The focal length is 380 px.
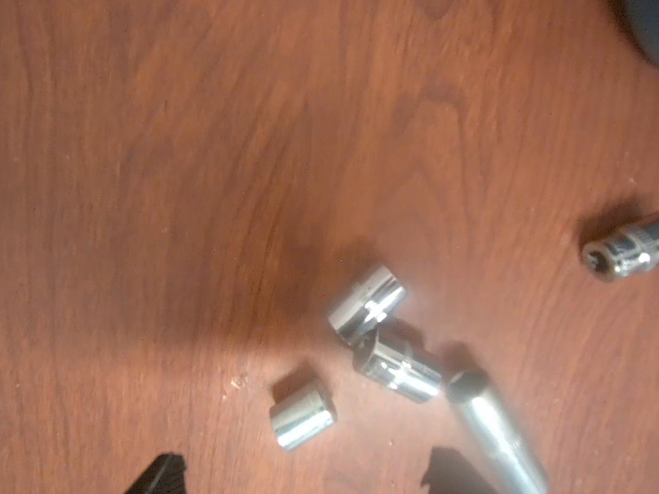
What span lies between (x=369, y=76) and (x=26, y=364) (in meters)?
0.153

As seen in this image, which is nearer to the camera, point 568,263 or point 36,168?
point 36,168

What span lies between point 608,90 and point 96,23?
170 mm

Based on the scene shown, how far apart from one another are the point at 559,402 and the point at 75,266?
187mm

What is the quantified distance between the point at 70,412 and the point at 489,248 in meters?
0.164

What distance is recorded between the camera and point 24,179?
0.395 feet

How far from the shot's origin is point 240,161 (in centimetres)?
12.6

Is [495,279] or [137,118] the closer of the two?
[137,118]

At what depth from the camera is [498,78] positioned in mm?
130

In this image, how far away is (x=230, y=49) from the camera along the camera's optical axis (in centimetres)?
12.0

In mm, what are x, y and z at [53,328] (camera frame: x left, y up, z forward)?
(98, -27, 130)

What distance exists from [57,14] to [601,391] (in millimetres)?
230

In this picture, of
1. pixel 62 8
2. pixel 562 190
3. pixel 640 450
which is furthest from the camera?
pixel 640 450

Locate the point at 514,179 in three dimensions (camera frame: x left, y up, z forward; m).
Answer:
(-0.065, 0.022, 0.137)

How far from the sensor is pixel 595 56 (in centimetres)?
13.2

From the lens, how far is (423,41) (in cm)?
12.5

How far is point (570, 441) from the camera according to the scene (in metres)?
0.158

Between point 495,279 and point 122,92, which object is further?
point 495,279

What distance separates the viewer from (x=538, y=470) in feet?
0.462

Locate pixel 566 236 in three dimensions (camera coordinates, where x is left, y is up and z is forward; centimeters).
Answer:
(-8.6, 0.3, 14.2)

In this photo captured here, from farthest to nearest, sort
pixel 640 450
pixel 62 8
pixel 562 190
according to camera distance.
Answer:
pixel 640 450 → pixel 562 190 → pixel 62 8

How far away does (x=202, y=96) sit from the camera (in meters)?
0.121

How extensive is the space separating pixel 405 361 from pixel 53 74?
143 mm
